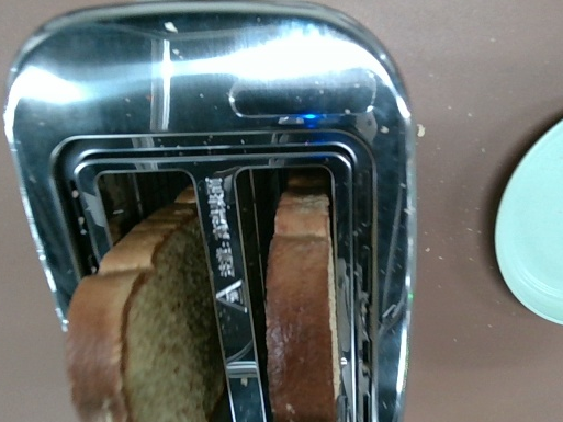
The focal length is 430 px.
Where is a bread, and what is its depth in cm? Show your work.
Location: (301, 330)
Opposite edges: (266, 337), (335, 336)
Size in the image = √((335 − 266)² + (337 − 336)²) = 69 px
True size ≈ 2.0 cm
Depth = focal length × true size / size in the image = 430 × 2.0 / 69 = 12.5 cm
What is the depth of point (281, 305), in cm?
12.2
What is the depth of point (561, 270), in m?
0.374
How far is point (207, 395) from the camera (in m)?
0.218
